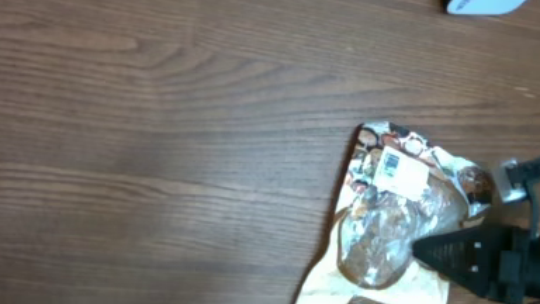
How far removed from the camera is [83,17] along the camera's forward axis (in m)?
0.437

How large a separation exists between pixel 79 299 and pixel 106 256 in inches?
1.60

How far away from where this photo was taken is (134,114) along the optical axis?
1.413 ft

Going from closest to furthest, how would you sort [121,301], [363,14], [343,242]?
[121,301]
[343,242]
[363,14]

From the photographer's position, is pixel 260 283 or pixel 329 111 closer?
pixel 260 283

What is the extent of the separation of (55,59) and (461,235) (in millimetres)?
392

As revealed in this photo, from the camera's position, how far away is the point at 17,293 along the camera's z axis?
39.7 centimetres

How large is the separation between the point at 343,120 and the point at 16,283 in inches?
12.64

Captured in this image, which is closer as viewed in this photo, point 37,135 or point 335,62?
point 37,135

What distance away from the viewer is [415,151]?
0.462 m

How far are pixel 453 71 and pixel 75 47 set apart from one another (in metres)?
0.371

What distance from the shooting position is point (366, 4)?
0.479 m

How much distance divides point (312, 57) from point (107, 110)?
0.646ft

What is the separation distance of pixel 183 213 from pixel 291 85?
0.159 metres

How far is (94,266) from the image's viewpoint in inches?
16.06

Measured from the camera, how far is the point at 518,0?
466 millimetres

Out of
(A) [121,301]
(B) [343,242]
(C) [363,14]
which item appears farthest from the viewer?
(C) [363,14]

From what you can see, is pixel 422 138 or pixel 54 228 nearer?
pixel 54 228

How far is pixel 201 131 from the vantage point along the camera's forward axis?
0.437m

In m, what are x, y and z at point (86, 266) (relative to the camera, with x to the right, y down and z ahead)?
(-0.155, 0.099, 0.407)

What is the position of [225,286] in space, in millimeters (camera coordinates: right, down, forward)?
(-40, 123, 420)

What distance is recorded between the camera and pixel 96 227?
413 millimetres

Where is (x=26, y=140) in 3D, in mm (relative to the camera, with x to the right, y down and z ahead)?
(-202, -9, 416)
